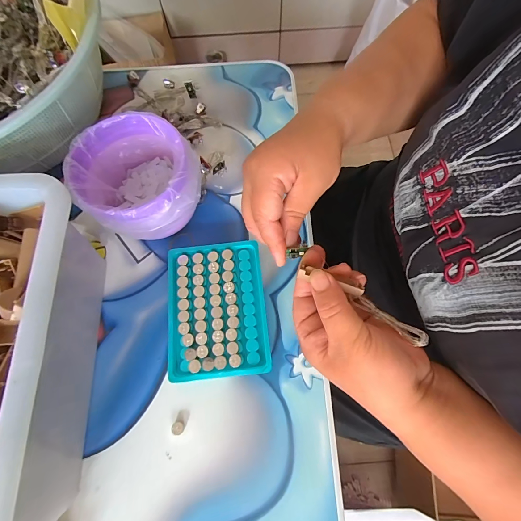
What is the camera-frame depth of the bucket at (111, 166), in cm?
30.0
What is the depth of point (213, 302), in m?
0.279
